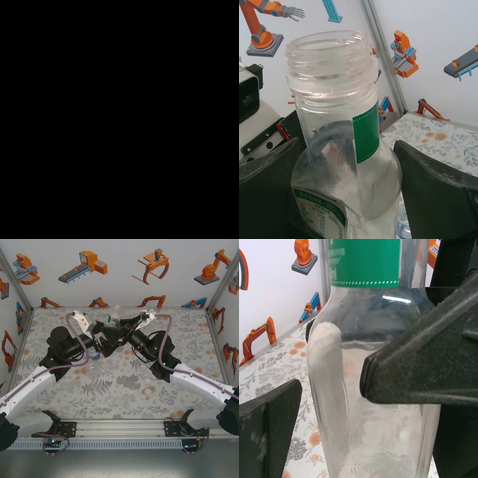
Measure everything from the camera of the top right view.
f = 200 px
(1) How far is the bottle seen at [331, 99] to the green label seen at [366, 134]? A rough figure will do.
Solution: 3 cm
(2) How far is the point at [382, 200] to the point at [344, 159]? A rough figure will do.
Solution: 3 cm
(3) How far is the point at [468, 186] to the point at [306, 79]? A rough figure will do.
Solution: 7 cm
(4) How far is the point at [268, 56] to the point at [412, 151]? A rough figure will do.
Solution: 63 cm
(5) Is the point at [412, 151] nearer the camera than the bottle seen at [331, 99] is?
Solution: No
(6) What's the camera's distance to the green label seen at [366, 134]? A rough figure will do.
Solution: 10 cm
